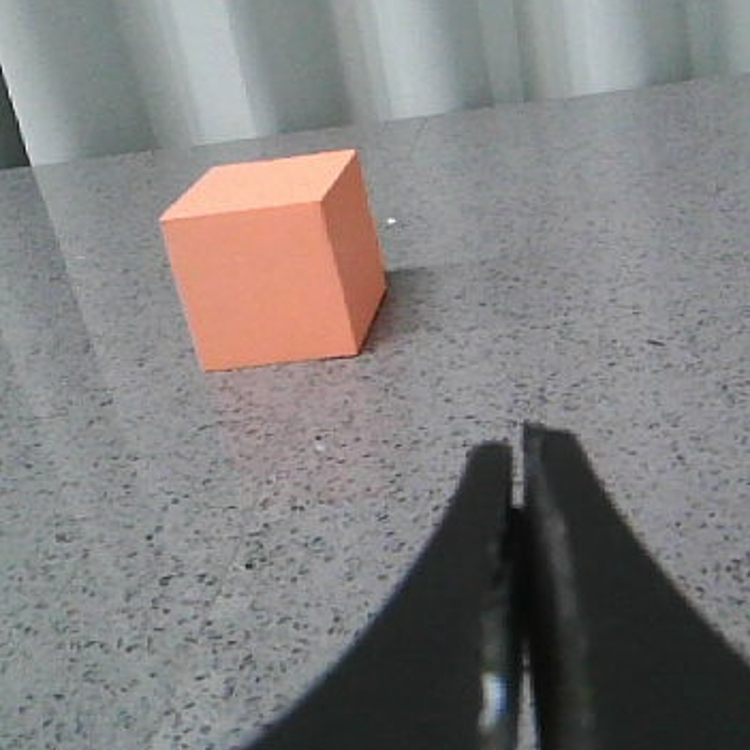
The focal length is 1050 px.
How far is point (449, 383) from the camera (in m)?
0.359
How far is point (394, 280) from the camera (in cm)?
45.1
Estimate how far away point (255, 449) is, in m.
0.338
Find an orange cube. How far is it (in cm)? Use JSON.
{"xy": [272, 246], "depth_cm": 37.8}
